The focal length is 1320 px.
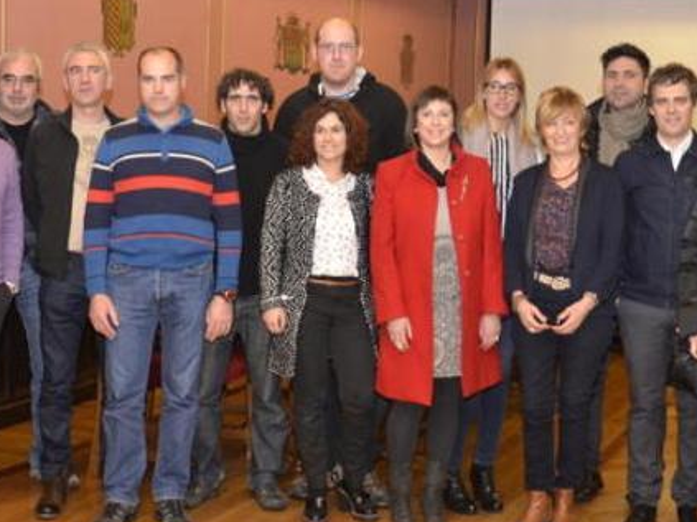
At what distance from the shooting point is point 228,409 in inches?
238

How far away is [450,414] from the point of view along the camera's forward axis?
13.9 ft

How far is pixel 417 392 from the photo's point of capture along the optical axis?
414 centimetres

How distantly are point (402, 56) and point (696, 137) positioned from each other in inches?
233

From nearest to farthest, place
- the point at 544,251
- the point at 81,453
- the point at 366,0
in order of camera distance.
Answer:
the point at 544,251 < the point at 81,453 < the point at 366,0

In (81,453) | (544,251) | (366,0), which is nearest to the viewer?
(544,251)

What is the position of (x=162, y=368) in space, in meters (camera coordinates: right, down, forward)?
(-0.61, 0.35, 4.34)

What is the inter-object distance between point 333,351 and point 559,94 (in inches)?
43.1

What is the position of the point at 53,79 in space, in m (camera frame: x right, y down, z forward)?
(-1.38, -0.85, 6.14)

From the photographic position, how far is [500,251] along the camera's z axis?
4217 millimetres

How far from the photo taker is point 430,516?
4.31m

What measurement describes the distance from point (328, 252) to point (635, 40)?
721 centimetres

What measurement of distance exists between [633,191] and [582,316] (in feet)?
1.51

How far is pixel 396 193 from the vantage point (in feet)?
13.5

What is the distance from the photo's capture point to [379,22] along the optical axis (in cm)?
943

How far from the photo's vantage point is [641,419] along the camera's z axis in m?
4.36

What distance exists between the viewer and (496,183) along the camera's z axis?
4633 mm

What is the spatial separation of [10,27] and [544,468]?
123 inches

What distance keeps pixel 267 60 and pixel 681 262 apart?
4.45 metres

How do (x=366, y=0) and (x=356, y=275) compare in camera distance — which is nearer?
(x=356, y=275)

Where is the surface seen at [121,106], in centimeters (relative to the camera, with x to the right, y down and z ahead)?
(-116, -79, 668)

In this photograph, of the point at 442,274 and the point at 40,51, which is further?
the point at 40,51

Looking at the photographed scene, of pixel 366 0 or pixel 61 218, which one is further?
pixel 366 0
